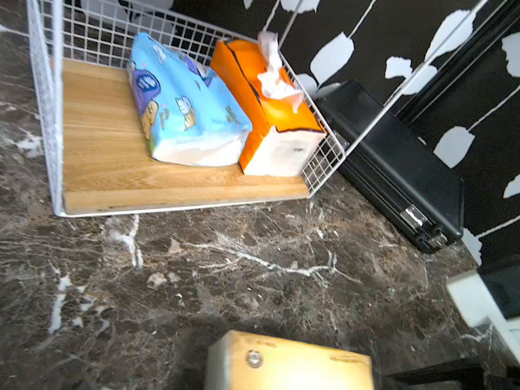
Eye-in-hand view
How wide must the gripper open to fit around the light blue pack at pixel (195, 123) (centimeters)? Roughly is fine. Probably around 13 cm.
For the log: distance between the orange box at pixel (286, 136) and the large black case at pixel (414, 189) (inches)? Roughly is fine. Best guess: 10 in.
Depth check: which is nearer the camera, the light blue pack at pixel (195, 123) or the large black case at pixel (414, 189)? Going with the light blue pack.
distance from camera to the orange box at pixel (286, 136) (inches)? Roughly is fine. Maybe 12 in.
